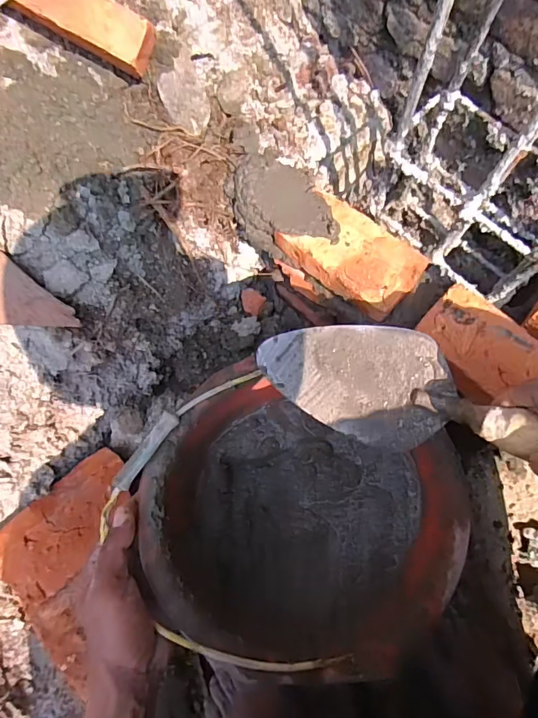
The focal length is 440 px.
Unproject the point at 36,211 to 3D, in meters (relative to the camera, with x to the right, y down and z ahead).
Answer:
(-0.228, -0.145, 0.431)

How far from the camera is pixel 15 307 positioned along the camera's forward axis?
41.0 cm

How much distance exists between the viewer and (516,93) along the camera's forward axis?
452 mm

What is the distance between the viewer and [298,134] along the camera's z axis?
559 mm

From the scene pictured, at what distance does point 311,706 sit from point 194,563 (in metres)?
0.206

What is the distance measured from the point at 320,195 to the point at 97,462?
39.0 cm

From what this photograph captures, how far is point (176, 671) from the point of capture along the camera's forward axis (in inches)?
19.48

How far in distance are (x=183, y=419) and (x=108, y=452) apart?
0.567 feet

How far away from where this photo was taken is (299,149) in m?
0.558

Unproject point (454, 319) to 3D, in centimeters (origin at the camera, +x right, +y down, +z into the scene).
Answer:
(18.2, -3.8, 43.0)

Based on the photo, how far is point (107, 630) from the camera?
0.315m

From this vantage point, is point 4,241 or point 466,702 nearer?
point 4,241

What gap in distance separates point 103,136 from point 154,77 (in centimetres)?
8.1

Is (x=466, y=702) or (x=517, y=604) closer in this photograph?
(x=466, y=702)

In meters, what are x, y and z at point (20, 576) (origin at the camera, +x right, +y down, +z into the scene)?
(-0.251, 0.220, 0.443)

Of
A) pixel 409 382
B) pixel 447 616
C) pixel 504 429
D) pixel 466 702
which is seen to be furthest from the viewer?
pixel 447 616

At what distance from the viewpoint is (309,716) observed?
0.465 meters

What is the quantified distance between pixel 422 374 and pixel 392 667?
23.3 cm

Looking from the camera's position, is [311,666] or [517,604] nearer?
[311,666]

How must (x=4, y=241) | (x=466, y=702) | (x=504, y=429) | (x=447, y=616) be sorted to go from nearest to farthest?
(x=504, y=429) → (x=4, y=241) → (x=466, y=702) → (x=447, y=616)

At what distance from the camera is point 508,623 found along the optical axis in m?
0.535

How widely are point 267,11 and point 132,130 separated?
24.6cm

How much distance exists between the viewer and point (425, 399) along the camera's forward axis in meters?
0.329
